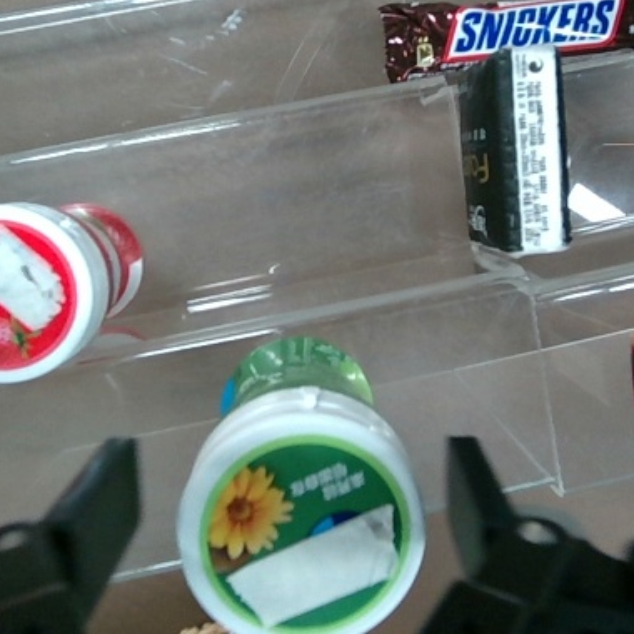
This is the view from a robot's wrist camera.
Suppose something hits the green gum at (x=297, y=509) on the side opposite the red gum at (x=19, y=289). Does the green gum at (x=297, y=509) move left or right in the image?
left
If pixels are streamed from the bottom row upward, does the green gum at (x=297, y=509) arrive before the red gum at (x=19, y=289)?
yes
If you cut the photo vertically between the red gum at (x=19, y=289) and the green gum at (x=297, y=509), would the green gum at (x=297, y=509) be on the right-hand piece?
yes
